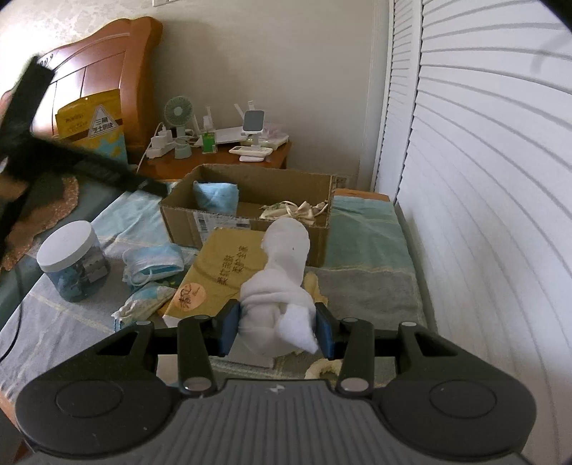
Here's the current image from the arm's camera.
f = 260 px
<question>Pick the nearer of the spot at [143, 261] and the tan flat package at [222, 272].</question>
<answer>The tan flat package at [222, 272], I think.</answer>
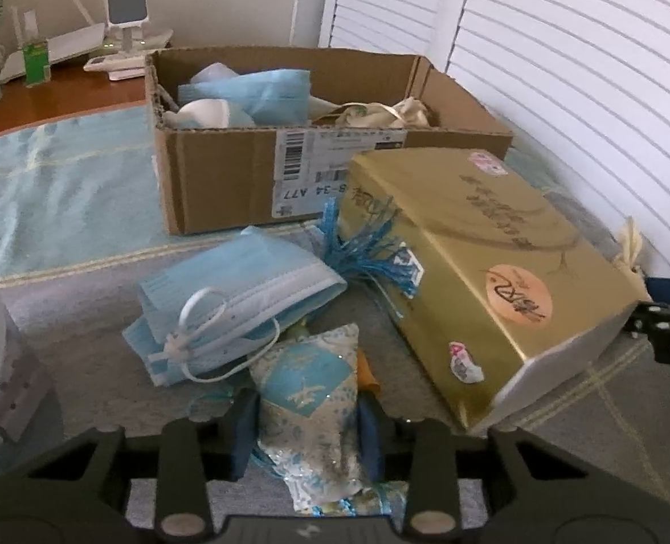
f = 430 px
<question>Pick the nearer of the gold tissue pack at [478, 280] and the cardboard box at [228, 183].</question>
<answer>The gold tissue pack, I think.</answer>
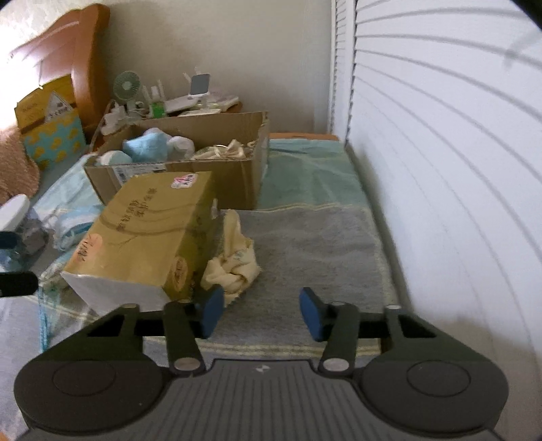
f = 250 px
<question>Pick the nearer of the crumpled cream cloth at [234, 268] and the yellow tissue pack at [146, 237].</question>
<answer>The yellow tissue pack, I think.</answer>
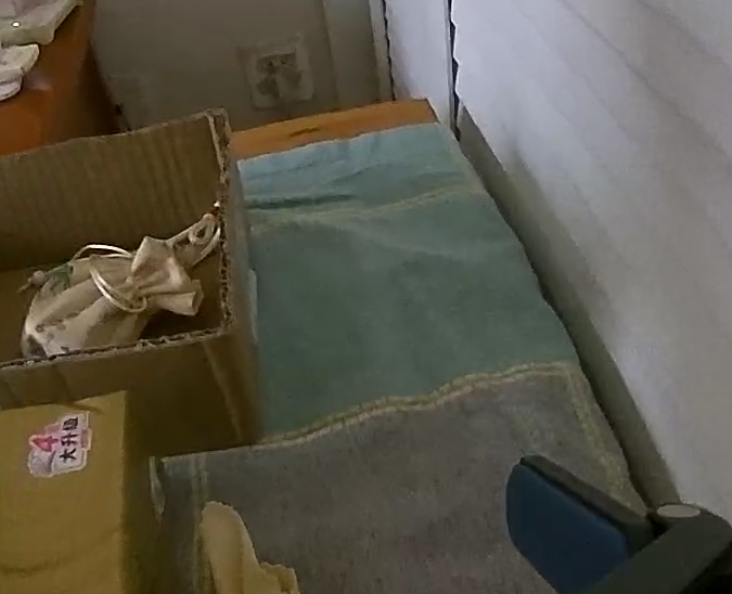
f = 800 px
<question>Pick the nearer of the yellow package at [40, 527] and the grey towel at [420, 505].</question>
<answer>The yellow package, I think.</answer>
